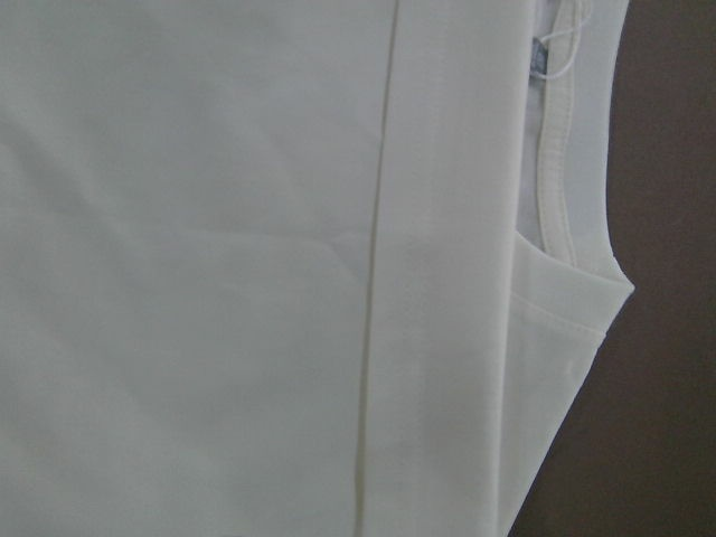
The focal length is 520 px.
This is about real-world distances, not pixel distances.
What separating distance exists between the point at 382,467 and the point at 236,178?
4.54 inches

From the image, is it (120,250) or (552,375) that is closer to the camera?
(120,250)

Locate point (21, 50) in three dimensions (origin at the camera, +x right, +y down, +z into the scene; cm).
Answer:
(-11.6, -7.5, 17.7)

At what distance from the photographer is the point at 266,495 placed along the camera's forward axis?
0.587 ft

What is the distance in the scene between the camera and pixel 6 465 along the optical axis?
0.166 m

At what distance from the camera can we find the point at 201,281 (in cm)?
18.1

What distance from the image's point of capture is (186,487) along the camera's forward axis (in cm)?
17.4

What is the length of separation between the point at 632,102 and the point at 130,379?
0.727 feet

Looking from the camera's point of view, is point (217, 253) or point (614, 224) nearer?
point (217, 253)

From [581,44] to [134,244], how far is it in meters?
0.187

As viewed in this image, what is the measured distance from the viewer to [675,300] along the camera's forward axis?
0.211m

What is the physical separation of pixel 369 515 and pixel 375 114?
14.5 cm

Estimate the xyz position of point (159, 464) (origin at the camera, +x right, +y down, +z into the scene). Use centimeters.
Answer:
(-6.7, 6.6, 17.3)

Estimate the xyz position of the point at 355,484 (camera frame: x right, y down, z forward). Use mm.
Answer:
(-1, 77, 183)

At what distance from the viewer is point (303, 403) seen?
183 mm

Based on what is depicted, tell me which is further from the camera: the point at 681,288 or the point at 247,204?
the point at 681,288

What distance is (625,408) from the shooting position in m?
0.204

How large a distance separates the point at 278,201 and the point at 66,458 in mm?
110

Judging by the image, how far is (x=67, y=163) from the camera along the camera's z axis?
0.177 m

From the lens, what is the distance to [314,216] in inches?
7.43

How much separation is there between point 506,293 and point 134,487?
147mm
